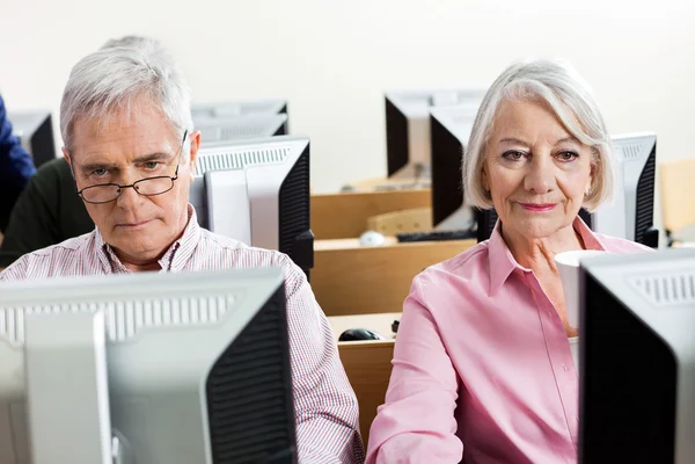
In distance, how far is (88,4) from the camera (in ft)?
18.6

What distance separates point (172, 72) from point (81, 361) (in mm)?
805

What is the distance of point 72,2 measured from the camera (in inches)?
224

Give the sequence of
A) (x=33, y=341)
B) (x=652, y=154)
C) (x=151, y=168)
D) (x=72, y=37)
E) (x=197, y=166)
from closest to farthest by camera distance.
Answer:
(x=33, y=341) < (x=151, y=168) < (x=197, y=166) < (x=652, y=154) < (x=72, y=37)

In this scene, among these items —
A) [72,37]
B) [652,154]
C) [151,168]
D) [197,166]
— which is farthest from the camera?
[72,37]

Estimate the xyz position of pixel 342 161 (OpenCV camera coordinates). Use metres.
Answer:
(-0.03, -0.44, 5.92)

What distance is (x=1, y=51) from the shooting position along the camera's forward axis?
5.74 m

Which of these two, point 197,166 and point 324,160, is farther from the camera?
point 324,160

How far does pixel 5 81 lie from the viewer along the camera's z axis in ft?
18.9

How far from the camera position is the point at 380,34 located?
18.8ft

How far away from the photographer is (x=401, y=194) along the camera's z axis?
3.77 meters

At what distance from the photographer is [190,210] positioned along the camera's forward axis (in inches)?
63.9

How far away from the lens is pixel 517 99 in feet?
4.85

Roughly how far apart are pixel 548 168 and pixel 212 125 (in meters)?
1.63

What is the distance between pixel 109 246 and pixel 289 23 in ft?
14.3

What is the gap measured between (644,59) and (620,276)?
17.0ft

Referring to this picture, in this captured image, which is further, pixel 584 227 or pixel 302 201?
pixel 302 201

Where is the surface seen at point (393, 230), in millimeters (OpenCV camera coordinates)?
(171, -6, 3496)

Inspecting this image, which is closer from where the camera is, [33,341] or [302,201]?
[33,341]

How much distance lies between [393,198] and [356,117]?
84.2 inches

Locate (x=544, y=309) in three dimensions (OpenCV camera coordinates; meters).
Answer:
(0.30, 0.12, 1.42)

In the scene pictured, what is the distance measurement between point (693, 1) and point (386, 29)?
72.3 inches

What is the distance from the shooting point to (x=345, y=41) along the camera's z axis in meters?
5.73
